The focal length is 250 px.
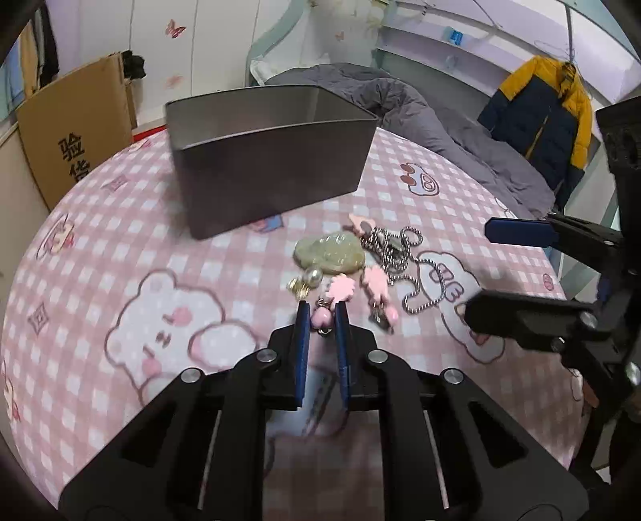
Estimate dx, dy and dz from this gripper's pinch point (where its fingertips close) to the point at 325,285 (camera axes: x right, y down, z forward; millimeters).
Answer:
(2, -12, 13)

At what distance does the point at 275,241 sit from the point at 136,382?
0.12 m

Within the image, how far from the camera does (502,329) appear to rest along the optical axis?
7.1 cm

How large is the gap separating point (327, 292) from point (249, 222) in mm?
73

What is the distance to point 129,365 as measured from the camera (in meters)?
0.09

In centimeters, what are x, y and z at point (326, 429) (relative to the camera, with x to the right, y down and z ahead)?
(0.2, 8.4, 9.2)

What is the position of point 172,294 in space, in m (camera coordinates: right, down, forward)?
(-0.085, 0.027, 0.121)

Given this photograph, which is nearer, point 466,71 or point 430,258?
point 430,258

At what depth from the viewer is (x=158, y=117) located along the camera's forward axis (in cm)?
98.0

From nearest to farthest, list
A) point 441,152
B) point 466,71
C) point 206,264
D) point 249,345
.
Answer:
1. point 249,345
2. point 206,264
3. point 441,152
4. point 466,71

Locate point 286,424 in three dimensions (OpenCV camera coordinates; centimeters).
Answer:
(-1.6, 8.1, 9.1)

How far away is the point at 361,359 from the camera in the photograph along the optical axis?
0.08m

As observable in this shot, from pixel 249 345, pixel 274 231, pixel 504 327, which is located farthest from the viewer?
pixel 274 231

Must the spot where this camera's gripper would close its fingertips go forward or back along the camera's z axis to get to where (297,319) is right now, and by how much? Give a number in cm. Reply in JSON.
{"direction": "back", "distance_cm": 2.5}

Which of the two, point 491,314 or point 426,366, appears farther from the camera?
point 426,366

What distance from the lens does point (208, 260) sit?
0.461 feet

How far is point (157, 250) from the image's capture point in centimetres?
13.6

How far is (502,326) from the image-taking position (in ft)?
0.23

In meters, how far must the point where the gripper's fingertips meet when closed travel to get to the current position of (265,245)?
0.06

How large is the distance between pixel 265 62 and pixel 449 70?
4.196 feet

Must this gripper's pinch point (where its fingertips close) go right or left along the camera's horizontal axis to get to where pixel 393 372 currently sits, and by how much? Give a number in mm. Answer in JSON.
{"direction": "right", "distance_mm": 23}

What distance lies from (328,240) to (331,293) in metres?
0.04

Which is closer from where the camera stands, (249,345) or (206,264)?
(249,345)

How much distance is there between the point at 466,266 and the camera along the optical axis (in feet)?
0.58

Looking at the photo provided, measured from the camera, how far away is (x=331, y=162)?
16.6 centimetres

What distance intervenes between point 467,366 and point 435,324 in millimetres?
36

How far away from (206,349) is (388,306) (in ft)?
0.33
